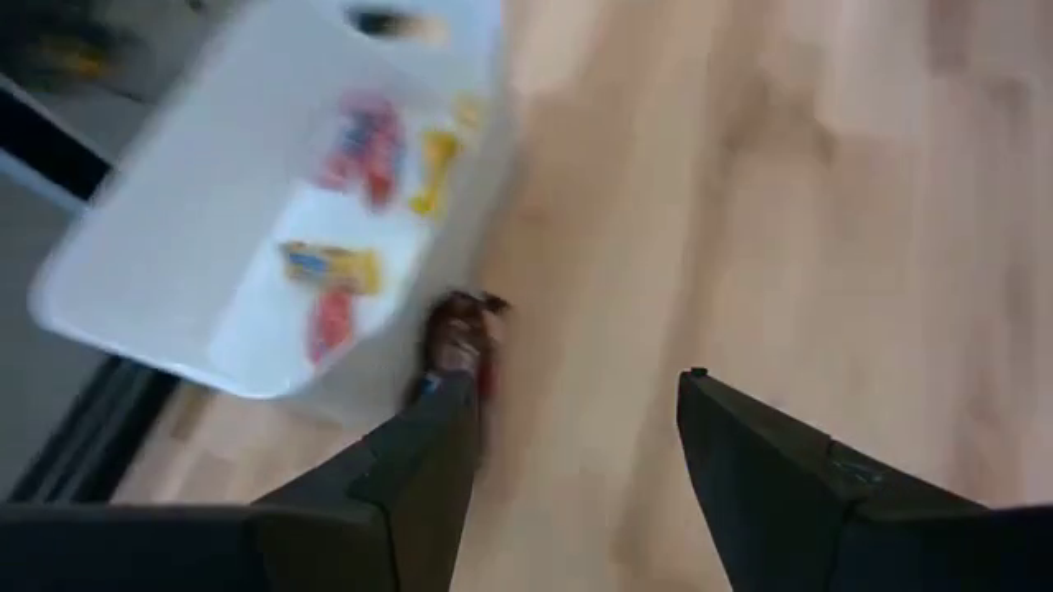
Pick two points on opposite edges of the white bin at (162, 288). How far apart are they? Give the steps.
True size ~ 15.3 cm
Edge pixels: (151, 122), (482, 238)
Size in the image = sqrt((482 - 151)**2 + (238 - 122)**2) = 351 px
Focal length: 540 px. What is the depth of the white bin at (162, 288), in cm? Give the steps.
Depth = focal length * true size / size in the image = 540 * 15.3 / 351 = 23.5 cm
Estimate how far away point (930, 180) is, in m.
0.24
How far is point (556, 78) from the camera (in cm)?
30.9
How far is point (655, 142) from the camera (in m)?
0.28
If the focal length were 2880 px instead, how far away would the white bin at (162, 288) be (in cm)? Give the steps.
Depth = focal length * true size / size in the image = 2880 * 15.3 / 351 = 125.5 cm
